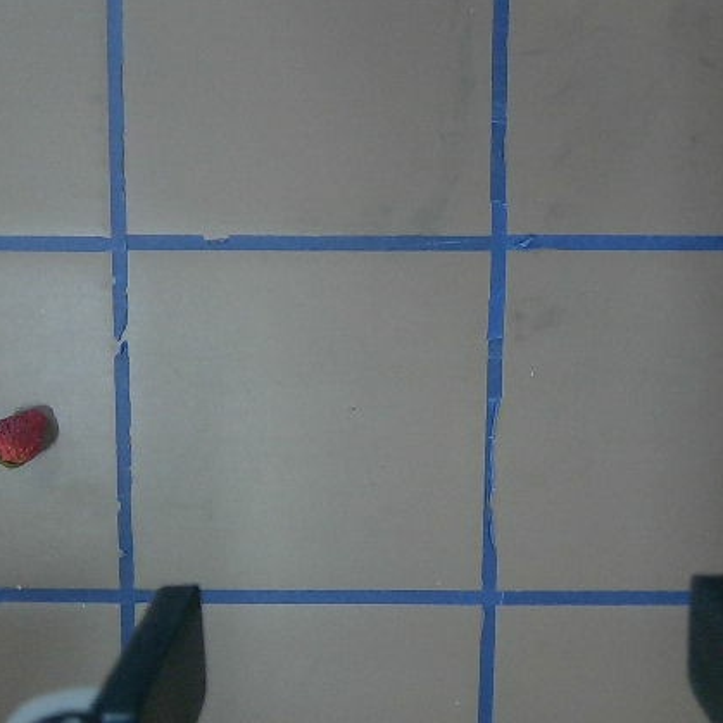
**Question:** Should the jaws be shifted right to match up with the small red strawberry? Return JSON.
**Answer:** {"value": false}

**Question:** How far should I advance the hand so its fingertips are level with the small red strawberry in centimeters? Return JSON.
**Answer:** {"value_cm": 33.6}

